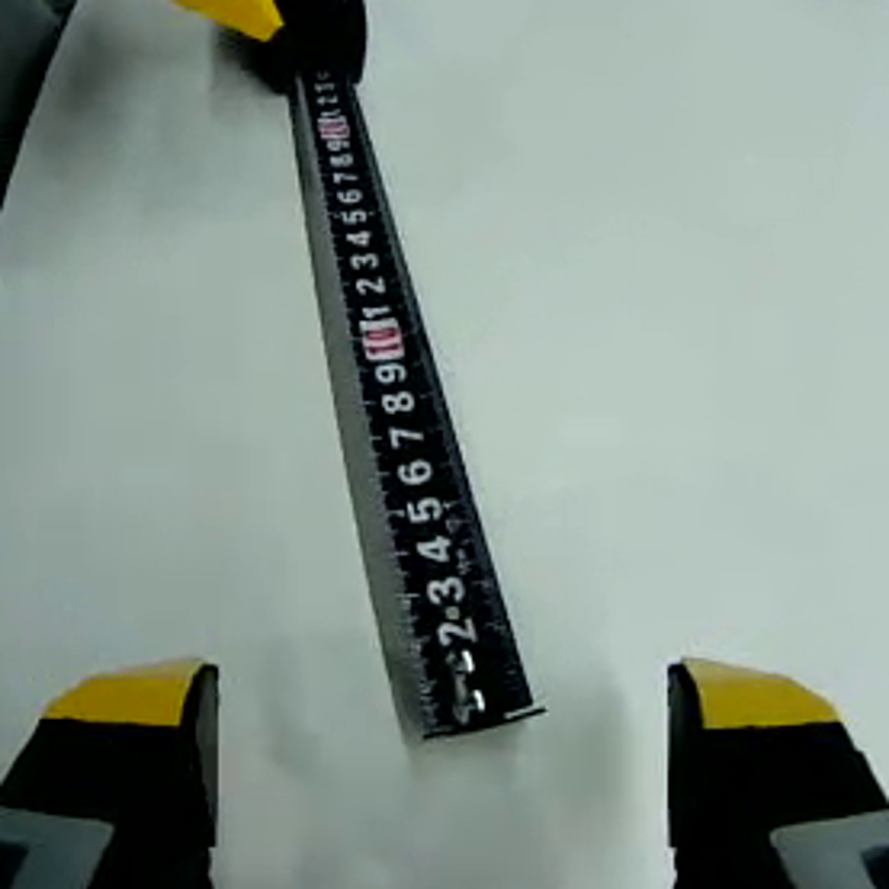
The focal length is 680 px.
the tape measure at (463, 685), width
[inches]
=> About 1.1 in.
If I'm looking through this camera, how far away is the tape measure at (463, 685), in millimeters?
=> Maybe 131 mm.
